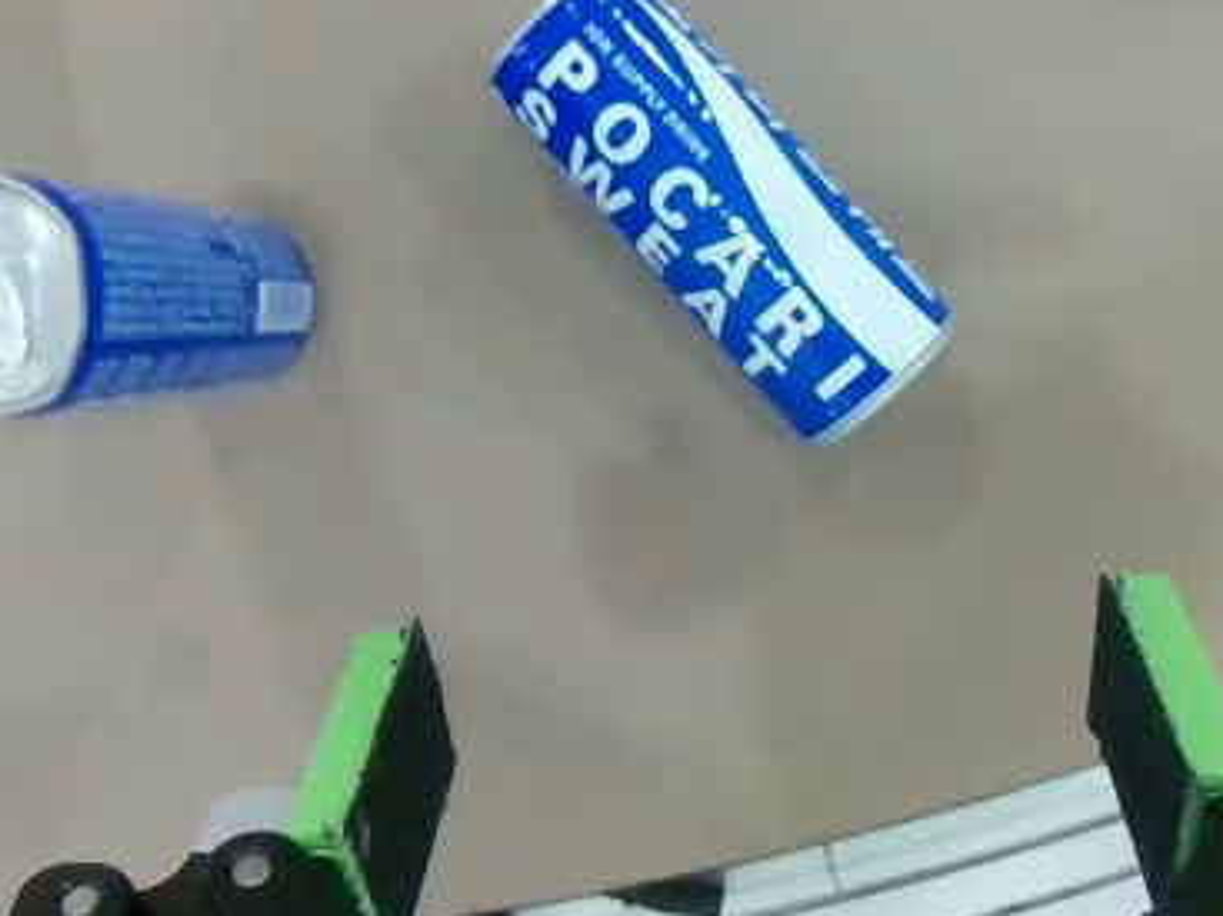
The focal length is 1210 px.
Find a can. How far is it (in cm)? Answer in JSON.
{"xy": [658, 128], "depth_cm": 29.5}
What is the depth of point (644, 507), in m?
0.348
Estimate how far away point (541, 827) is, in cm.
34.9
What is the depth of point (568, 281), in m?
0.349
